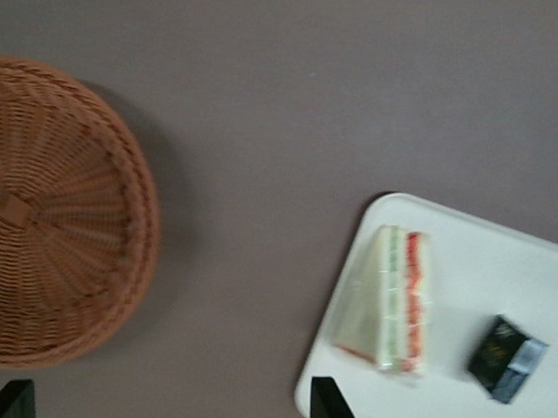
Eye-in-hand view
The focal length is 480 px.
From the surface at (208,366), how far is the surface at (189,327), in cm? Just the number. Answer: 4.8
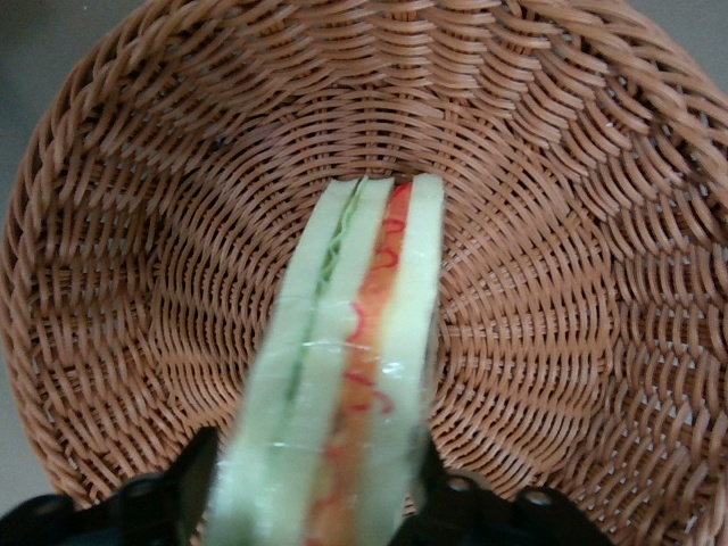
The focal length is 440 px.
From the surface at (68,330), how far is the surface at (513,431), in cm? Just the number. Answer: 20.4
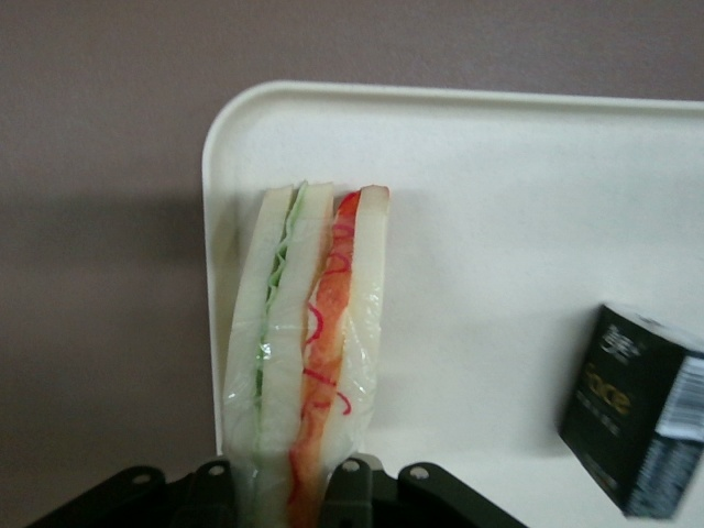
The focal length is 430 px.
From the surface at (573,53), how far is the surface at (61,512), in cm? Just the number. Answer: 23.0
